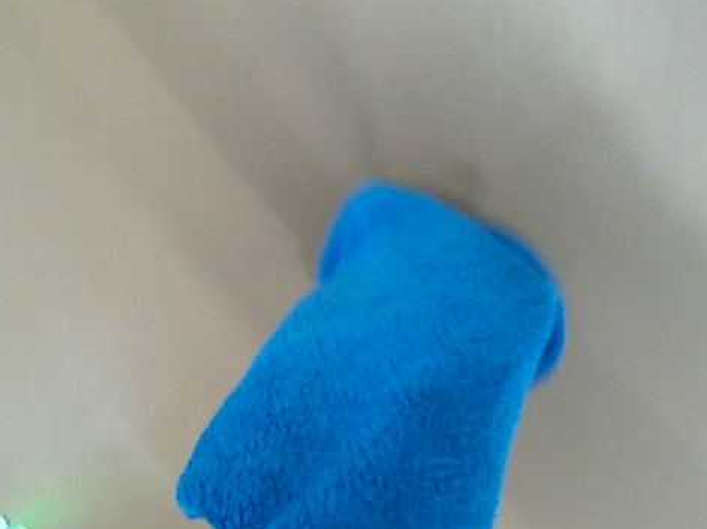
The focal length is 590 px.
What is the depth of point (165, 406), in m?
0.470
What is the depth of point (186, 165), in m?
0.382
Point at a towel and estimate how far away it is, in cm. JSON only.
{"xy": [358, 446], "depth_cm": 13.7}
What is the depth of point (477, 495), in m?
0.139
